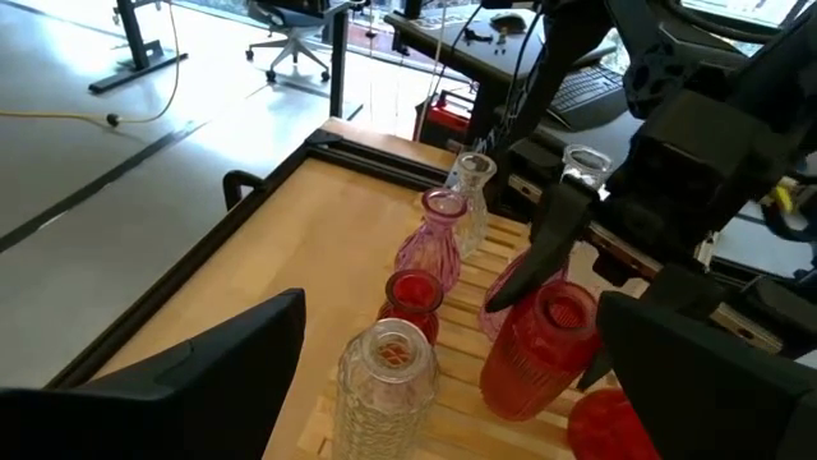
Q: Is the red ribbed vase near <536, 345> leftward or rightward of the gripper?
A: right
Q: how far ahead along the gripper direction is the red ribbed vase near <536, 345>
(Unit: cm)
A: 9.5
